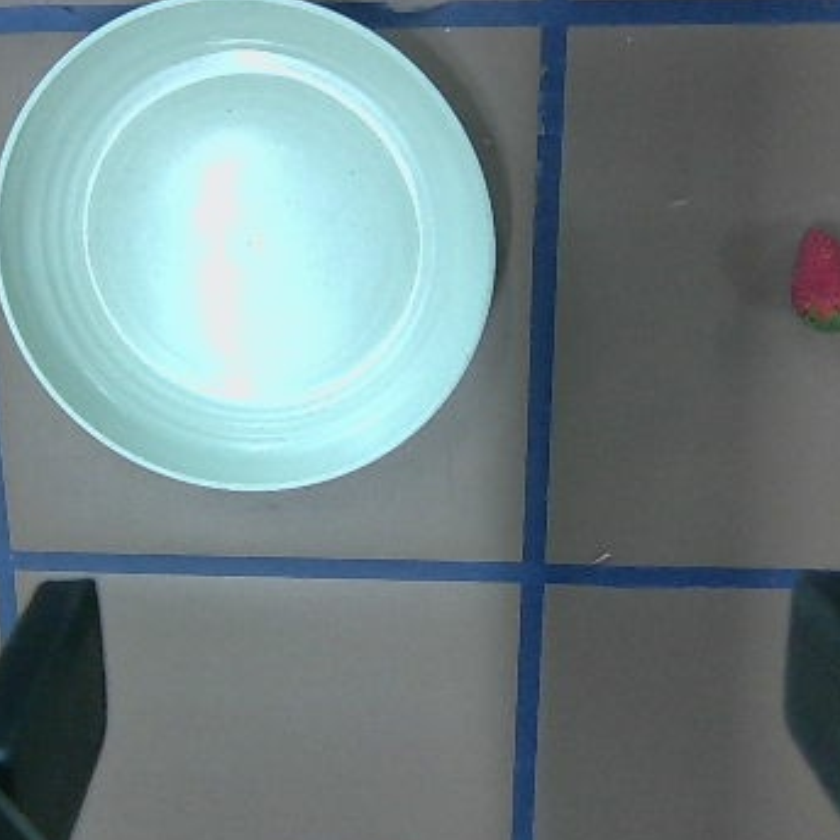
How much should the hand move in the plane perpendicular to the gripper's axis to point right at the plate at (240, 220)? [mm] A rough figure will do.
left: 67 millimeters / up: 16 millimeters
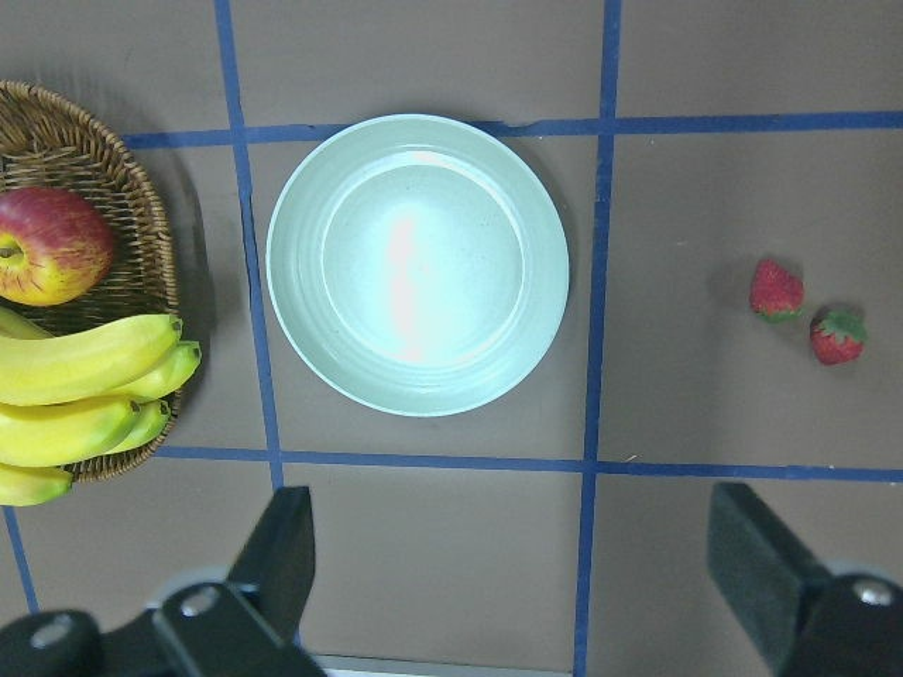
How much should the hand move in the plane perpendicular to the gripper's axis to point right at the plate at (418, 250)? [mm] A rough figure will do.
left: 48 millimeters / up: 37 millimeters
